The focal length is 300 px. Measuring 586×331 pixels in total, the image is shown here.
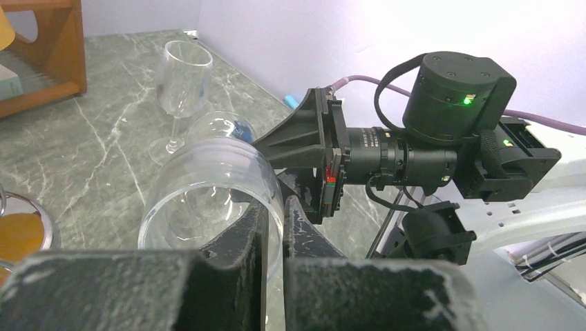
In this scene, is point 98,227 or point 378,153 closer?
point 378,153

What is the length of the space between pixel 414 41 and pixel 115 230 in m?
0.59

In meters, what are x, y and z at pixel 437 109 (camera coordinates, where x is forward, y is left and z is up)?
(0.232, -0.113, 0.045)

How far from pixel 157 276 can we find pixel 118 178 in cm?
44.3

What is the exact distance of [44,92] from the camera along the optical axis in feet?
1.44

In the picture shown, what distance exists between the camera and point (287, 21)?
0.69 metres

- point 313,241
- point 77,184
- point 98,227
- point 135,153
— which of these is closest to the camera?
point 313,241

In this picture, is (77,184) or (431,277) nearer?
(431,277)

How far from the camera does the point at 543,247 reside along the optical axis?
0.60 meters

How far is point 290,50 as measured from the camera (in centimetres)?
71.8

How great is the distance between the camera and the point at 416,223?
40.1cm

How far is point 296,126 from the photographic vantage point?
268mm

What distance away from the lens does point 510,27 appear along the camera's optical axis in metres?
0.49

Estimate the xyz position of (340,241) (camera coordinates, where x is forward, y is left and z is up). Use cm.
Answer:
(49.1, -7.9, -12.1)

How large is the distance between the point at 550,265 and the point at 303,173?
2.022ft

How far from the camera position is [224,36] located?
2.633 ft

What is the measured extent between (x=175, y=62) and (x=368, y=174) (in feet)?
0.85

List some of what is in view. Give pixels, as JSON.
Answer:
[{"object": "clear wine glass", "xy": [207, 183]}]
